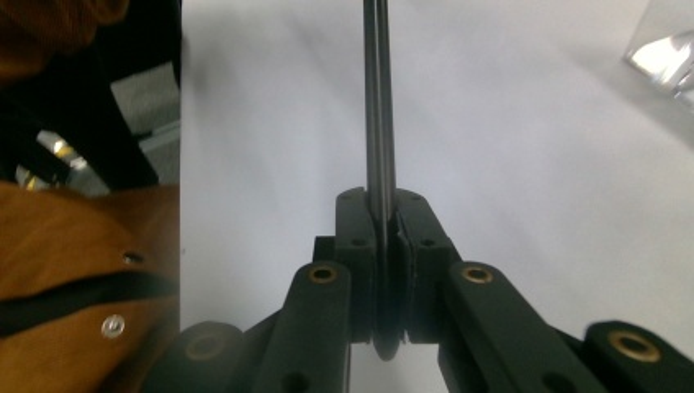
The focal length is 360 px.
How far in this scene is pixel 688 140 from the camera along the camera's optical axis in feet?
0.60

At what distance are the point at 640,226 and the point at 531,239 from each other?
4.8 cm

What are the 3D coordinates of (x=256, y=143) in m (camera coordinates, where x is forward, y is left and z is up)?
(0.249, 0.063, 0.036)

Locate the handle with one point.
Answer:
(377, 123)

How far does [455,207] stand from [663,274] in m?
0.09

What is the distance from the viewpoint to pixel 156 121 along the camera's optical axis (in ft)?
4.74

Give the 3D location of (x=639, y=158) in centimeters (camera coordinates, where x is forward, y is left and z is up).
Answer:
(18.4, -15.2, 1.9)

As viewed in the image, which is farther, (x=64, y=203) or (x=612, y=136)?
(x=64, y=203)

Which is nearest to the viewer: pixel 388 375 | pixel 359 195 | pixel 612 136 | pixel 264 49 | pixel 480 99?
pixel 359 195

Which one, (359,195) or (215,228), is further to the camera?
(215,228)

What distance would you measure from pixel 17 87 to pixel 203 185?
0.888 ft

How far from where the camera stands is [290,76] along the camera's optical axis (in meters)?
0.29

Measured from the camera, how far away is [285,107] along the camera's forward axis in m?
0.27

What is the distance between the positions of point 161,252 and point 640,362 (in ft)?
1.01

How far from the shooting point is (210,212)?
0.22 m

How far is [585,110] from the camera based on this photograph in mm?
208

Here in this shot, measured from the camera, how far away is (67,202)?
276 mm

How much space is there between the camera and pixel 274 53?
12.22 inches
